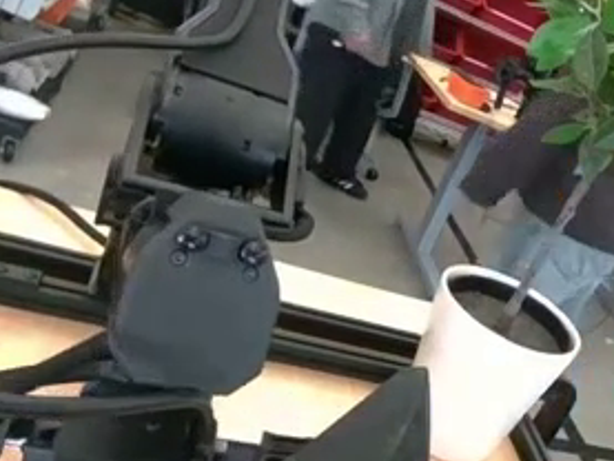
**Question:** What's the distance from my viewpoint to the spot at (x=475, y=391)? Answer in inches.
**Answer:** 21.4 inches.

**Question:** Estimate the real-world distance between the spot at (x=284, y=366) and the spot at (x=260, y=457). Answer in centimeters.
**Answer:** 25.4 centimeters.

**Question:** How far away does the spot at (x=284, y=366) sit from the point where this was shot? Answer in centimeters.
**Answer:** 63.7 centimeters.

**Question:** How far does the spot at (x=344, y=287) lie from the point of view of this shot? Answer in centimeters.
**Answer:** 79.8 centimeters.

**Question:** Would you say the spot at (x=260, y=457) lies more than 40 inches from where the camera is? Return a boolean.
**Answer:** False

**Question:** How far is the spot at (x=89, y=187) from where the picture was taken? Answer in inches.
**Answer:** 105.2 inches.

